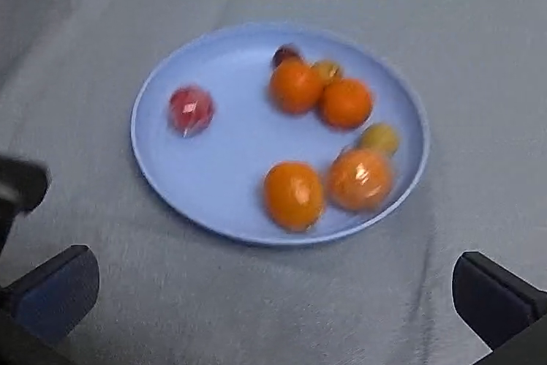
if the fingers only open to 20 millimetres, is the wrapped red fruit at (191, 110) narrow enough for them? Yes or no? no
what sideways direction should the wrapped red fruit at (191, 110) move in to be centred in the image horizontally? right
